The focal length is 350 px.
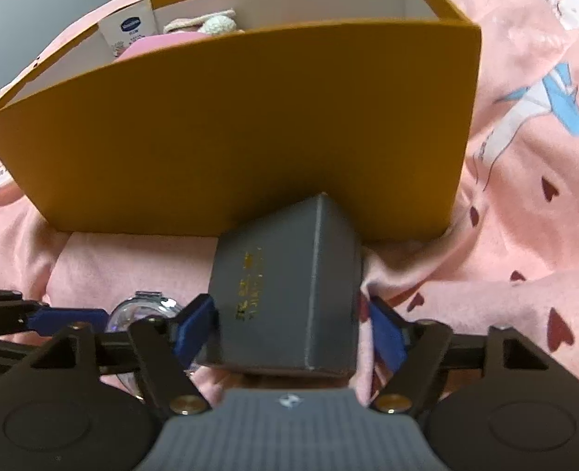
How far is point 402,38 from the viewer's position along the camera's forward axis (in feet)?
0.322

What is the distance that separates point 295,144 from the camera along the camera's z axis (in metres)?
0.142

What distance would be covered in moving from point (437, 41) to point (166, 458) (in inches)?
5.20

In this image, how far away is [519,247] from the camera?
170 millimetres

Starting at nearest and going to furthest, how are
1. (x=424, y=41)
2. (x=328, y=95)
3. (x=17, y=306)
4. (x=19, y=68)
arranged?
(x=424, y=41)
(x=328, y=95)
(x=17, y=306)
(x=19, y=68)

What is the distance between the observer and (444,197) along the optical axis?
15.3 centimetres

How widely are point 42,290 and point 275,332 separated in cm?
20.7

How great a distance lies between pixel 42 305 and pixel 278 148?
0.559 feet

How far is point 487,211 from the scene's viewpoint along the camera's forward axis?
189 millimetres

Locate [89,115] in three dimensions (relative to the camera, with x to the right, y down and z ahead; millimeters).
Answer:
(-99, -58, 143)

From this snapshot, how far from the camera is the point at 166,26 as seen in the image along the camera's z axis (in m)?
0.282

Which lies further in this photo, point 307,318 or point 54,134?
point 54,134

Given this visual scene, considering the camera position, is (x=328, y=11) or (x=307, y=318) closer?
(x=307, y=318)

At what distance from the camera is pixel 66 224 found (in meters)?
0.232

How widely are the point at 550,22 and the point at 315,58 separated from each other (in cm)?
34.5

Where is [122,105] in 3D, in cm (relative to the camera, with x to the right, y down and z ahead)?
(-7.6, -5.8, 13.6)

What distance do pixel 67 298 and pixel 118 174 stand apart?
0.103 m

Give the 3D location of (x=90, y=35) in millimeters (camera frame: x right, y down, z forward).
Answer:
(-195, -193, 257)

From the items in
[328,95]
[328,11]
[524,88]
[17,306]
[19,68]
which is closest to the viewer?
[328,95]

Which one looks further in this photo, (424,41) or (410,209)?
(410,209)

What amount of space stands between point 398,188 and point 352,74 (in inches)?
2.40

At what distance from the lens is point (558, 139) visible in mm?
152

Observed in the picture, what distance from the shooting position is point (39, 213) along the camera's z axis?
0.238 metres
